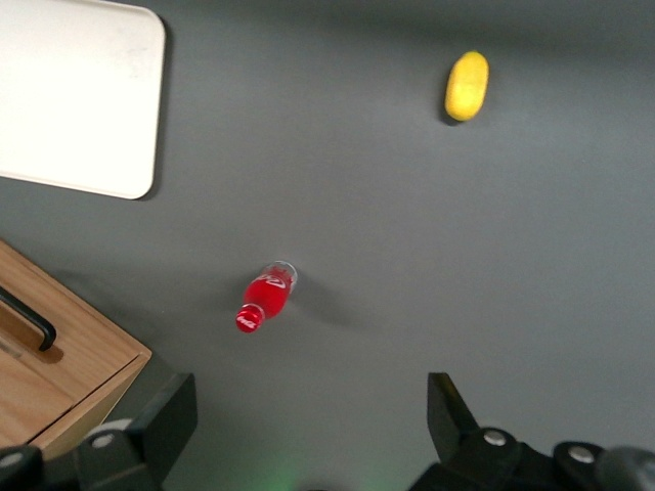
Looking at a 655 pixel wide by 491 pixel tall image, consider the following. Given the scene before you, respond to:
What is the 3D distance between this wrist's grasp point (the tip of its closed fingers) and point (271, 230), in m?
0.463

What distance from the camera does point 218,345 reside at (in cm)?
64.5

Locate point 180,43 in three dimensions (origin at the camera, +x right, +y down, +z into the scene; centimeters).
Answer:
(-21.6, -28.9, 55.8)

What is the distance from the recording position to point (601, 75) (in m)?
0.541

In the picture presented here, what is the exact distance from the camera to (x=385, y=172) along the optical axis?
1.901 feet

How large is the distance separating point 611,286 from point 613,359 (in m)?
0.121

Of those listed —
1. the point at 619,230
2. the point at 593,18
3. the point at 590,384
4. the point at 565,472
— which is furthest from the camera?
the point at 590,384

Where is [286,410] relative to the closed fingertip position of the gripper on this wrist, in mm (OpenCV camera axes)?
(-68, 224, 506)

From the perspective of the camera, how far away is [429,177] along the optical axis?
57.8cm

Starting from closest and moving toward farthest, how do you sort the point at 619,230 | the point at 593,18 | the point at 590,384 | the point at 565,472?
the point at 565,472 < the point at 593,18 < the point at 619,230 < the point at 590,384

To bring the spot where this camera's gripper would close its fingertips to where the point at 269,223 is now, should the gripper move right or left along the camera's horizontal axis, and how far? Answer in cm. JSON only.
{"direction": "left", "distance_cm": 8.6}

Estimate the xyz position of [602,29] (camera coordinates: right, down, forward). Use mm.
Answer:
(367, -295, 531)

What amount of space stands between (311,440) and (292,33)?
642 mm

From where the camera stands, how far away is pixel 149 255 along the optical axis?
62.1 centimetres

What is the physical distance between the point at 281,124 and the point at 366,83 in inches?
5.29

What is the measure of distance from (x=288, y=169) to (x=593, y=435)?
2.153ft

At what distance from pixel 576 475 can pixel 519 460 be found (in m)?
0.012

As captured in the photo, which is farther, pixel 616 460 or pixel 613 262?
pixel 613 262

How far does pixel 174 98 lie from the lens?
573mm

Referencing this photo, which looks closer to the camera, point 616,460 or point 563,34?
point 616,460

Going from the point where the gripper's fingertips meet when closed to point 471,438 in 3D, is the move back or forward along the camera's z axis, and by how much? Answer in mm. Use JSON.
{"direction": "back", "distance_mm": 57}

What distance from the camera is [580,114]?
55.2 cm

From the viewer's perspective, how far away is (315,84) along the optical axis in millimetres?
561

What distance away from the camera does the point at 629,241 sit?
582mm

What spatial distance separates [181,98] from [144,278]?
28.5 centimetres

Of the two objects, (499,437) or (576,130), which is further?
(576,130)

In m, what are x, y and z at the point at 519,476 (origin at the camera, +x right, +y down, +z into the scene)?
(0.043, 0.053, 0.090)
